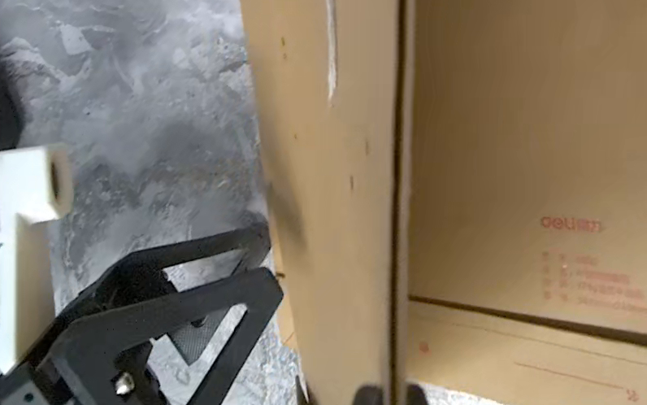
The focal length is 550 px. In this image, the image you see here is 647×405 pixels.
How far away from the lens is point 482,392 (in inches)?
10.72

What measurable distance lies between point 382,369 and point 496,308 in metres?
0.19

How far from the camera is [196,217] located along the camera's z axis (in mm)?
371

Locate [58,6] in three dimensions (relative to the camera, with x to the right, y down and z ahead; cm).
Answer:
(-18.9, -13.5, 40.6)

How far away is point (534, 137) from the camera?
22.3 cm

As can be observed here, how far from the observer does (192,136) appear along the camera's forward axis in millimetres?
356

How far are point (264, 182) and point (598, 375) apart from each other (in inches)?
7.65

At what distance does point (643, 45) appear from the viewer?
0.19m

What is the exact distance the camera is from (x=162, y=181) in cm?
38.3

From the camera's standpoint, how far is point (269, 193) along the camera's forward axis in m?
0.31

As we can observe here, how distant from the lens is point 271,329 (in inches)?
13.96

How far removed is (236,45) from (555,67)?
0.18 metres

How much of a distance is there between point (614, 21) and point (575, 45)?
17mm

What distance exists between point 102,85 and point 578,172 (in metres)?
0.32

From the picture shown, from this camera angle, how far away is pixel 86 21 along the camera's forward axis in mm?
391

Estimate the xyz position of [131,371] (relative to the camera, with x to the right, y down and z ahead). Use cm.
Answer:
(-7.0, 5.7, 23.1)

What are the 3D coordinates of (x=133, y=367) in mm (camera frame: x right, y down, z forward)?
(-70, 56, 233)
